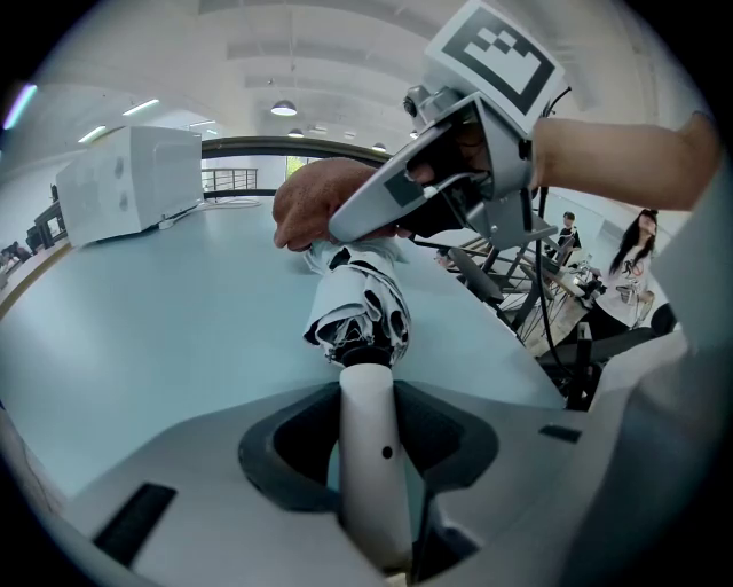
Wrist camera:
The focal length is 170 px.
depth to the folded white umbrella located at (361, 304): 4.0 inches
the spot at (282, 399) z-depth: 4.2 inches
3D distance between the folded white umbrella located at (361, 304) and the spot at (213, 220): 19.9 inches
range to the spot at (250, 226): 13.2 inches
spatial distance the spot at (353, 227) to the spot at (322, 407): 4.6 inches
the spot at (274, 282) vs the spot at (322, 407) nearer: the spot at (322, 407)
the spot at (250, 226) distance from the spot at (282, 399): 15.3 inches
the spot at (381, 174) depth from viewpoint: 3.6 inches
